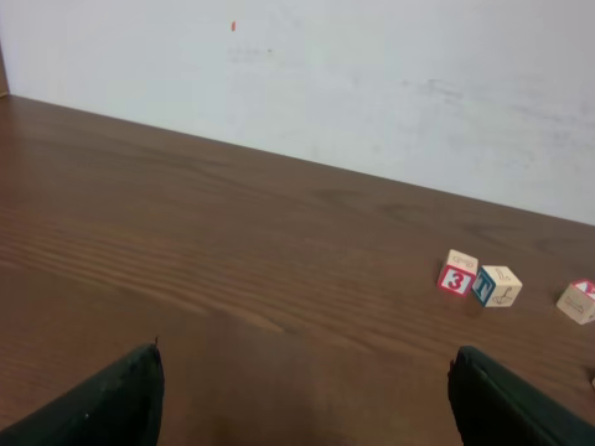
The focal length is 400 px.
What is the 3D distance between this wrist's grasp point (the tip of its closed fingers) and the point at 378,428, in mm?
204

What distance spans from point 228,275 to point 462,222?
0.33 metres

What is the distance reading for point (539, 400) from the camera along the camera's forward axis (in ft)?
0.21

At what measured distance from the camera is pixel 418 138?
1.875 feet

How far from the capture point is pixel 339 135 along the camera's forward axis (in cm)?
58.9

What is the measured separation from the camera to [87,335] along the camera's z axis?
29.1 centimetres

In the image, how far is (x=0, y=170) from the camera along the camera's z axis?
45.8 centimetres

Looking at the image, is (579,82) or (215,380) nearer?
(215,380)

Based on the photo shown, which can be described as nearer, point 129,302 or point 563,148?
point 129,302

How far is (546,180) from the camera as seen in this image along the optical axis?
0.57 m

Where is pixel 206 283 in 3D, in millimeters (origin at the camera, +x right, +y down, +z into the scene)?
(-80, 53, 356)

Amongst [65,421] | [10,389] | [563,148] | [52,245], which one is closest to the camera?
[65,421]

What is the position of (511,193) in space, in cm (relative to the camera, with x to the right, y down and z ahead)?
(31.9, -4.3, 58.9)

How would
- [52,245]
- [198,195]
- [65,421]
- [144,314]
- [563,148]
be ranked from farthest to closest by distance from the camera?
[563,148] → [198,195] → [52,245] → [144,314] → [65,421]

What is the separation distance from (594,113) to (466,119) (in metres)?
0.16

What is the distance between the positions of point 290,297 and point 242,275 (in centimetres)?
5.1

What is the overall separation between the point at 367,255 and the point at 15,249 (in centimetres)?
32.9

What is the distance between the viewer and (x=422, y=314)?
367 mm

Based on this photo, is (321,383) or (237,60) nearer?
(321,383)

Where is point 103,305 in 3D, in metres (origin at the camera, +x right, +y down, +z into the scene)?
(-0.151, 0.064, 0.316)

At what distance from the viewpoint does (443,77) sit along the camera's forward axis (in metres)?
0.53

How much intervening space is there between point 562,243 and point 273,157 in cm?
41.9

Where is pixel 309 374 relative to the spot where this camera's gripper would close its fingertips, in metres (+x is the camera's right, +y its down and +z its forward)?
(0.007, 0.076, 0.196)

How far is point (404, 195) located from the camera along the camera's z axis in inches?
22.63

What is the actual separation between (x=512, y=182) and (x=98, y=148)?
0.59 meters

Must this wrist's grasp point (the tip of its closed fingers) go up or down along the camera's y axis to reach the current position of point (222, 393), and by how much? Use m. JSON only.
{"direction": "down", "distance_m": 0.080}

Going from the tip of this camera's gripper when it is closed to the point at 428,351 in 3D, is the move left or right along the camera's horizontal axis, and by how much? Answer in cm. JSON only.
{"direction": "right", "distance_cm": 10.7}
